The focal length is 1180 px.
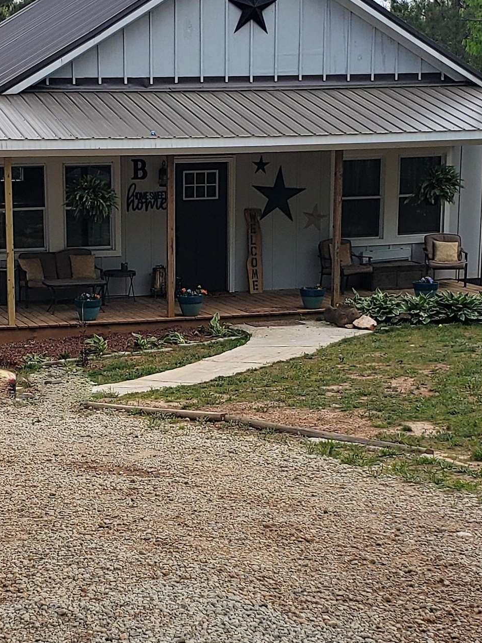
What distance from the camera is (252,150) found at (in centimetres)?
1545

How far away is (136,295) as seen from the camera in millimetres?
17140

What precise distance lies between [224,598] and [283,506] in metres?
1.71

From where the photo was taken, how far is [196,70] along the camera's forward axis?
675 inches

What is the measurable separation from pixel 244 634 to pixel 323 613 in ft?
1.71

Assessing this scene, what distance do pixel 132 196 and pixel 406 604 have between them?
36.5ft

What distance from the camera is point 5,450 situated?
9877 millimetres

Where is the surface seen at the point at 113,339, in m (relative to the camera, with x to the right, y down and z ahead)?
(-1.60, 0.23, 14.77)

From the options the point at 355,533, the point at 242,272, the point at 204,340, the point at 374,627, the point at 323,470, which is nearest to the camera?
the point at 374,627

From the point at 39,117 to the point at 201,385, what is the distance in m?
4.66

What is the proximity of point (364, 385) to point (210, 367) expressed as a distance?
2028 millimetres

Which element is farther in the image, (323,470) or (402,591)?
(323,470)

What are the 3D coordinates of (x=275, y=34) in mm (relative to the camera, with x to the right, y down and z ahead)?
(516, -4277, 17641)

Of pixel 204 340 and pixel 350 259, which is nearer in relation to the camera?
pixel 204 340

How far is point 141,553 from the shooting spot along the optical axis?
288 inches

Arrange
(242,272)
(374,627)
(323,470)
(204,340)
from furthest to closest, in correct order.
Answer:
(242,272), (204,340), (323,470), (374,627)

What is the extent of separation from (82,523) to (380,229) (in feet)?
36.9

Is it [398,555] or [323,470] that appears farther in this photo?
[323,470]

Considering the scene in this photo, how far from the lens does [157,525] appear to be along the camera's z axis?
7.88m

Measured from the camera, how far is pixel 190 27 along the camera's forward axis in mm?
17015

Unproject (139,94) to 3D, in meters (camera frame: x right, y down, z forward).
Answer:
(-1.42, -3.19, 16.51)

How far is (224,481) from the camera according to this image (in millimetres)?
8890

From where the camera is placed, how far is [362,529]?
25.5ft
